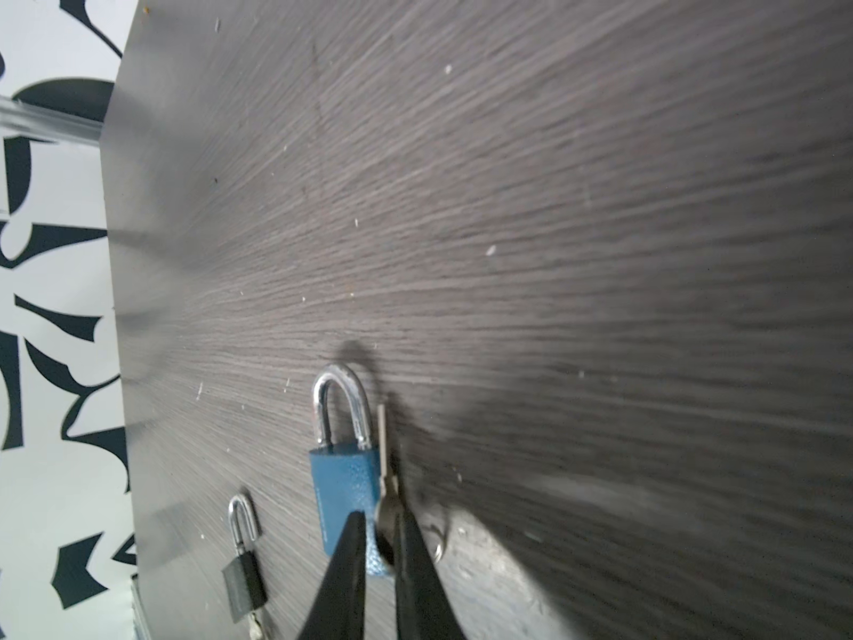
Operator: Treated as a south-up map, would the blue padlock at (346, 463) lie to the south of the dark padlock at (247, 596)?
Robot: yes
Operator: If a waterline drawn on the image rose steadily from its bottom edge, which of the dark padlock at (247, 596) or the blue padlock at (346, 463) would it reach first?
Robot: the dark padlock
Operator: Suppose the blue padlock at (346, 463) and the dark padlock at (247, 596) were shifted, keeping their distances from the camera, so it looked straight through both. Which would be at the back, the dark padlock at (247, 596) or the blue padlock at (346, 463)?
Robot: the dark padlock
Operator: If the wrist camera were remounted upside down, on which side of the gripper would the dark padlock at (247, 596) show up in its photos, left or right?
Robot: right
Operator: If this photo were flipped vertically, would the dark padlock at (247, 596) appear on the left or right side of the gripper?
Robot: left
